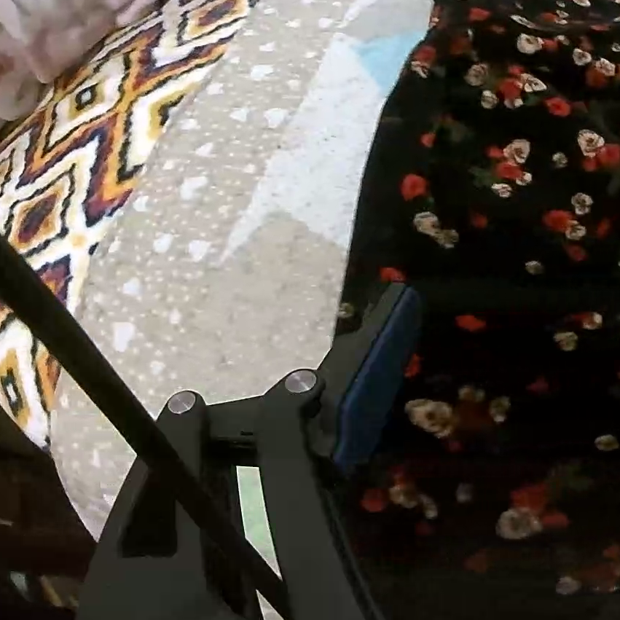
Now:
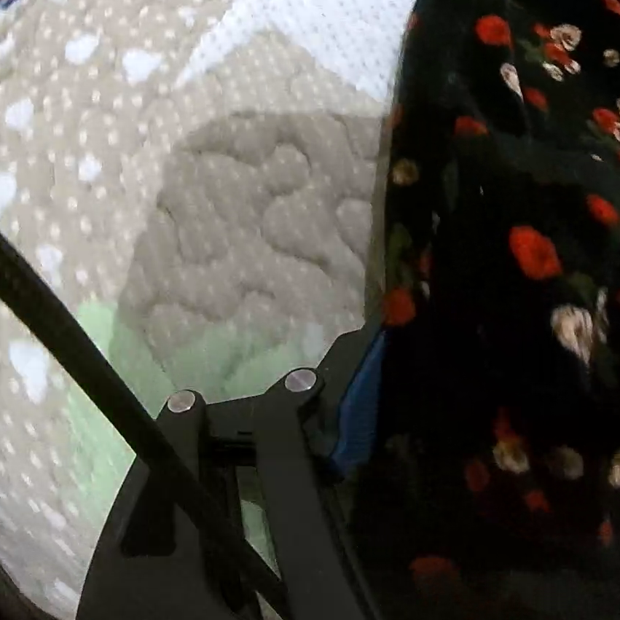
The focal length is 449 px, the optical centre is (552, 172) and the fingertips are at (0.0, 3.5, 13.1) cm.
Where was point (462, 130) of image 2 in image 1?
[384, 279]
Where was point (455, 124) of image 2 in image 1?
[380, 274]
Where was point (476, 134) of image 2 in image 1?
[393, 281]
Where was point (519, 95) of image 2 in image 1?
[436, 234]
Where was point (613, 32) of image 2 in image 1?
[563, 132]
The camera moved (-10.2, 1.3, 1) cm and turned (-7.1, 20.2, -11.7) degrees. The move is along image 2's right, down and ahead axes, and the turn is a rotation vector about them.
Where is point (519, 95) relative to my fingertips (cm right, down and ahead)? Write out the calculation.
Match in image 1: (436, 234)
Lens distortion: small
Corrected for the turn = (436, 234) rotated by (7.1, -20.2, 11.7) degrees = (237, 137)
Disparity in x = 237 - 519 = -282 px
Pixels from centre = 237 - 552 = -315 px
Depth = (focal length · move right - pixels from centre · move ahead) / disparity = (449 · (-10.2) - (-315) · 1) / (-282) = (-4579.8 - (-315)) / (-282) = -4264.8 / (-282) = 15.1 cm
Right of the camera = (x - centre x) · depth / focal length = (519 - 552) · 15.1 / 449 = -1.1 cm
Down from the camera = (y - centre y) · depth / focal length = (95 - 172) · 15.1 / 449 = -2.6 cm
Offset = (right, down, depth) - fingertips = (-1.1, -2.6, 15.1) - (0.0, 3.5, 13.1) = (-1.1, -6.1, 2.0) cm
If I closed now, would that point be between the fingertips? no
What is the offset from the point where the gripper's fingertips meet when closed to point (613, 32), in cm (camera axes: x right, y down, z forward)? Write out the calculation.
Match in image 1: (563, 132)
Lens distortion: small
Corrected for the turn = (563, 132) rotated by (7.1, -20.2, 11.7) degrees = (414, 57)
Disparity in x = 414 - 613 = -199 px
Pixels from centre = 414 - 552 = -138 px
Depth = (focal length · move right - pixels from centre · move ahead) / disparity = (449 · (-10.2) - (-138) · 1) / (-199) = (-4579.8 - (-138)) / (-199) = -4441.8 / (-199) = 22.3 cm
Right of the camera ≈ 3.2 cm
Down from the camera ≈ -7.3 cm
Offset = (right, down, depth) - fingertips = (3.2, -7.3, 22.3) - (0.0, 3.5, 13.1) = (3.2, -10.8, 9.2) cm
If I closed now, would that point be between the fingertips? no
